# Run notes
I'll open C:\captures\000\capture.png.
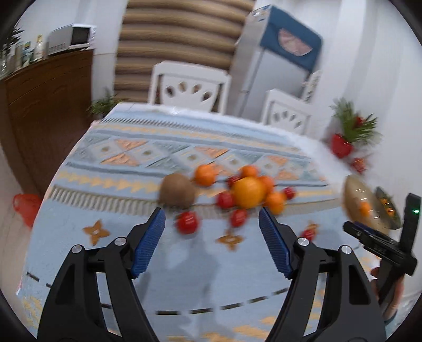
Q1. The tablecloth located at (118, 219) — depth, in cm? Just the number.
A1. 20.4

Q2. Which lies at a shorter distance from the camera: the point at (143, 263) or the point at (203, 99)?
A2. point at (143, 263)

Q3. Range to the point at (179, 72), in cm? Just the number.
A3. 63.6

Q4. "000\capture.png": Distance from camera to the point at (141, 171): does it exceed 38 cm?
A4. No.

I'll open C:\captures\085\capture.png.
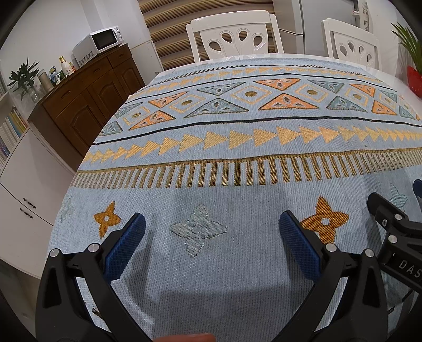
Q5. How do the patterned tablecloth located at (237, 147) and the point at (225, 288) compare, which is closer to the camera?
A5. point at (225, 288)

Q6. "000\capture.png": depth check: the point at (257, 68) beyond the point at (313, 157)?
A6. Yes.

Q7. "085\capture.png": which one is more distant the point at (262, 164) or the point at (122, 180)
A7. point at (122, 180)

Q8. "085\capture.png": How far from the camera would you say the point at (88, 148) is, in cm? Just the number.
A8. 90.6

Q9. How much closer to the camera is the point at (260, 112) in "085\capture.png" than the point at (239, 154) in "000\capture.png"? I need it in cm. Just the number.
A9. 22.9

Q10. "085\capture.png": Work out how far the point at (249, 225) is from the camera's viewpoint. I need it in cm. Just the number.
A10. 11.2

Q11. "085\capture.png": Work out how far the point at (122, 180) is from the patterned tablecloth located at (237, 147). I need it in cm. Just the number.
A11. 13.4

